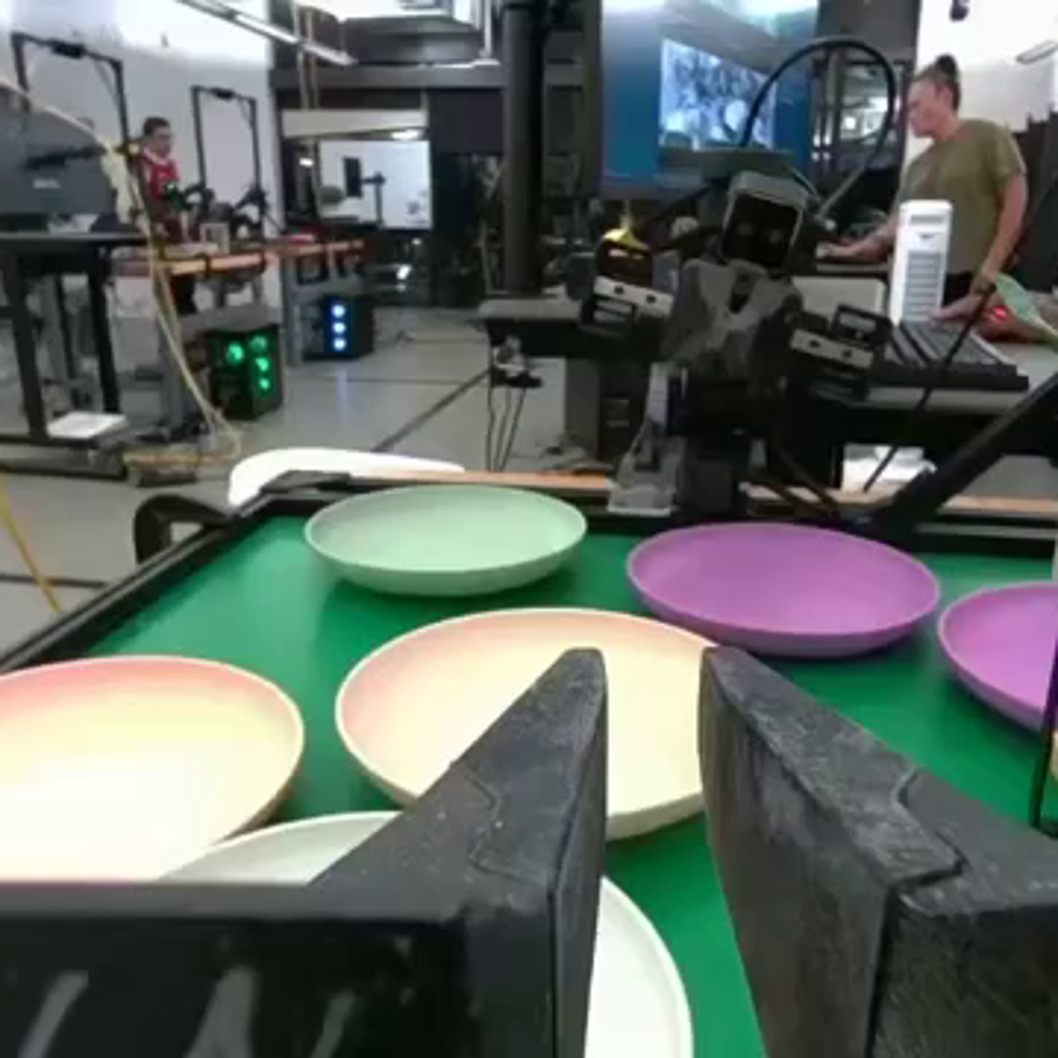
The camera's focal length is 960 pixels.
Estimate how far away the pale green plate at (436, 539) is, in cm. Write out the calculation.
True size: about 19.2 cm
Edge pixels: (310, 540), (580, 540)
Size in the image = 580 - 310 = 270 px
Distance = focal length * true size / size in the image = 960 * 19.2 / 270 = 68.3 cm
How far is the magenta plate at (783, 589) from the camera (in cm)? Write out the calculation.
True size: about 18.9 cm
Edge pixels: (631, 573), (932, 606)
Size in the image = sqrt((932 - 631)^2 + (606 - 573)^2) = 303 px
Distance = focal length * true size / size in the image = 960 * 18.9 / 303 = 59.9 cm
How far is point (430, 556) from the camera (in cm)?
69.8
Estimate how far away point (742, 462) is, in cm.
75.8
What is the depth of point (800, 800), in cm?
7.2
